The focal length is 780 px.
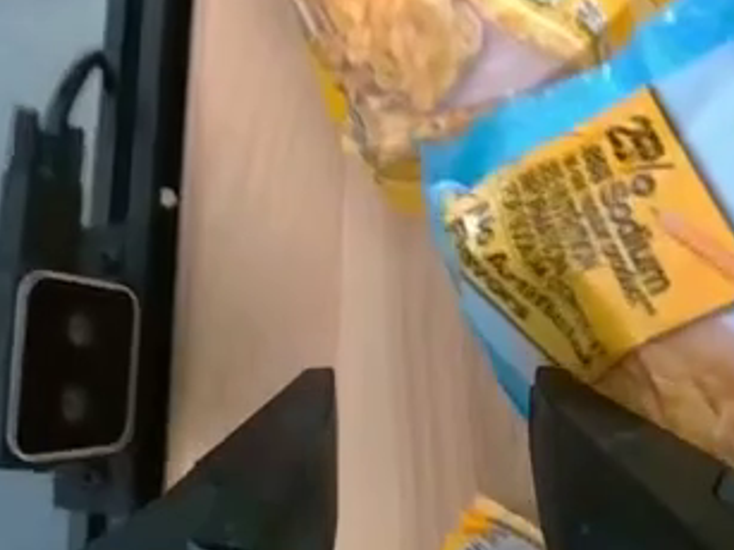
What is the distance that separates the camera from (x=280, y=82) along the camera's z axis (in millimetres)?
227

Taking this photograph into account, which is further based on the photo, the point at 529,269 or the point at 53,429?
the point at 53,429

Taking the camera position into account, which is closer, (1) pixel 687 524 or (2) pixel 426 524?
(1) pixel 687 524

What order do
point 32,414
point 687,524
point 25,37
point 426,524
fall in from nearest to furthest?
1. point 687,524
2. point 32,414
3. point 426,524
4. point 25,37

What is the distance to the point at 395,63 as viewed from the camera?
0.179 meters

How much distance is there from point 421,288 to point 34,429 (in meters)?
0.100

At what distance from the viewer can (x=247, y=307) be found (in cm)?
22.0

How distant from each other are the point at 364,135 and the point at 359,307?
0.170 ft

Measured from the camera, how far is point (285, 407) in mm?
91

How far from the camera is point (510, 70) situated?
0.565ft

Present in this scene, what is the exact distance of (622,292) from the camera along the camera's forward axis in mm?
94

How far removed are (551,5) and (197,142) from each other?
111 millimetres

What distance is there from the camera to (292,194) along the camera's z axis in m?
0.221

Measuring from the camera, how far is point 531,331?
0.105 metres

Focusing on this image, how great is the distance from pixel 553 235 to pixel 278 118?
140 mm

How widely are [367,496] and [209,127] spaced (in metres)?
0.115

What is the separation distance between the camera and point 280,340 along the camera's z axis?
21.6cm

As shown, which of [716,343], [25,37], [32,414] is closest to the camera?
[716,343]

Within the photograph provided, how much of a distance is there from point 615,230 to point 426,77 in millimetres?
93

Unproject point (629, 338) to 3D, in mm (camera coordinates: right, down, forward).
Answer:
(32, 8, 94)

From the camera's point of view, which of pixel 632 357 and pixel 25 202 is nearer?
pixel 632 357

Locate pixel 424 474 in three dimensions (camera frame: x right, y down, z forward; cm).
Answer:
(1.5, 5.2, 20.1)

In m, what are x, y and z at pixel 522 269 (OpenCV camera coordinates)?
(0.021, -0.001, 0.104)
